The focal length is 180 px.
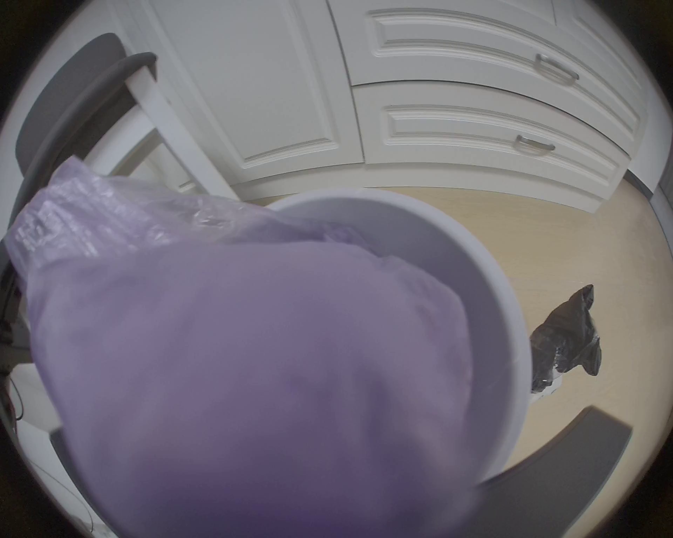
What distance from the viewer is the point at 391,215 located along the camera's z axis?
118mm

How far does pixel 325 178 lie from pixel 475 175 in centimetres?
39.3

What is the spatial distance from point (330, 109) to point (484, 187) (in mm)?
421

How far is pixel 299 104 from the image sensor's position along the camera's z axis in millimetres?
290

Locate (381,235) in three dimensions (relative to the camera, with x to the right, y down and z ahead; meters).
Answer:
(0.034, -0.026, 0.134)

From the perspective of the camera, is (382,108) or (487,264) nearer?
(487,264)

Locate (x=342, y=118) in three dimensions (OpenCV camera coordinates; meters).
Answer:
(0.015, -0.313, 0.309)

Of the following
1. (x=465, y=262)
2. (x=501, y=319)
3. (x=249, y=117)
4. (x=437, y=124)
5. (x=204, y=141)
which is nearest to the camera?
(x=501, y=319)

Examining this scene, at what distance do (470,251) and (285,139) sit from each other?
18.12 inches

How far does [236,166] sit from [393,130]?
1.455ft

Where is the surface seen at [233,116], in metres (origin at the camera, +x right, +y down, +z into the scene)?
(-0.245, -0.366, 0.315)

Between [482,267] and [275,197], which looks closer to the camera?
[482,267]

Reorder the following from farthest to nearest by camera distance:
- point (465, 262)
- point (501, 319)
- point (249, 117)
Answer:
point (249, 117), point (465, 262), point (501, 319)

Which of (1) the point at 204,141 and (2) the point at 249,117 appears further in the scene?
(1) the point at 204,141

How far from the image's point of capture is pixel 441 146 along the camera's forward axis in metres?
0.314

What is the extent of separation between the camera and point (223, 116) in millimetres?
315

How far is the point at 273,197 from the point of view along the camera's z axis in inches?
21.98

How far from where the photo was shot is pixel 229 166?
460 mm

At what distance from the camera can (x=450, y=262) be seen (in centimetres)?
9.7

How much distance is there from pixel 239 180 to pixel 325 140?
1.048 ft

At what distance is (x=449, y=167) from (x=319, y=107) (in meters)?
0.321

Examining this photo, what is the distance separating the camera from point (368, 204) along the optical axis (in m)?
0.122

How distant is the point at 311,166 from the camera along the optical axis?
0.436m
